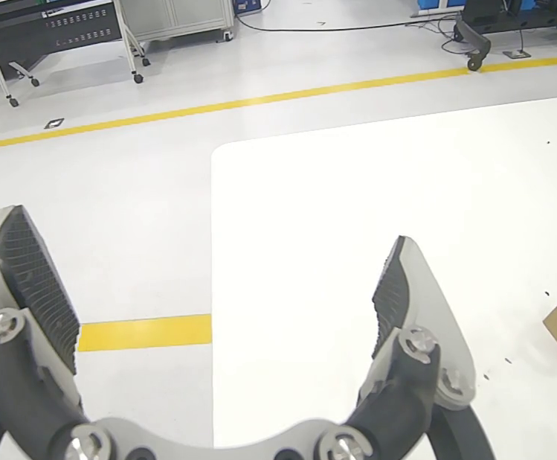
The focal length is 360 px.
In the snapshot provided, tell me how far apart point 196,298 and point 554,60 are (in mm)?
2525

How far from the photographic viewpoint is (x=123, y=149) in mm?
1901

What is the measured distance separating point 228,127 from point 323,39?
1.355m

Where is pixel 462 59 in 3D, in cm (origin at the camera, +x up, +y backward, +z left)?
(106.9, -236.2, -115.2)

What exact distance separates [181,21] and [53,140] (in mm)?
1627

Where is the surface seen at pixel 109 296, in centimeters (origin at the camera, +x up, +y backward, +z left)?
(-24.7, -123.3, 61.6)

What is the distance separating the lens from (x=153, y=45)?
3.103m

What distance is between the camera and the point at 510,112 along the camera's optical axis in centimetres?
51.4

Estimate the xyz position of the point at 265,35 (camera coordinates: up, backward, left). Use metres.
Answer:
(1.643, -2.963, 0.106)

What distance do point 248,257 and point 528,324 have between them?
0.240 m

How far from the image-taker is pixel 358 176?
44.0 centimetres

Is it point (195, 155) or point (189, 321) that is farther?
point (195, 155)

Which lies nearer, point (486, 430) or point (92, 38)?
point (486, 430)

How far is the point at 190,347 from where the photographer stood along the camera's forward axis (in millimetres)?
1084

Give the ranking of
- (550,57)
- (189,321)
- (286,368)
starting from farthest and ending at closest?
1. (550,57)
2. (189,321)
3. (286,368)

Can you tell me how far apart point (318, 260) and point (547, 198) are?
0.250m

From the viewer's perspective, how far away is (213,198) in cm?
42.7

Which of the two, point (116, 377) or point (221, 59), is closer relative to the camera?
point (116, 377)

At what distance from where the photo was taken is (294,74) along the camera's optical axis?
2413mm

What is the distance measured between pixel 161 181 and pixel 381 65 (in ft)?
5.466

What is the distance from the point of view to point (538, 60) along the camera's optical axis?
2271 millimetres

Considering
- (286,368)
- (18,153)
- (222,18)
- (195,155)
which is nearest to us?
(286,368)

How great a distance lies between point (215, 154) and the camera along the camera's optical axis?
0.486 metres
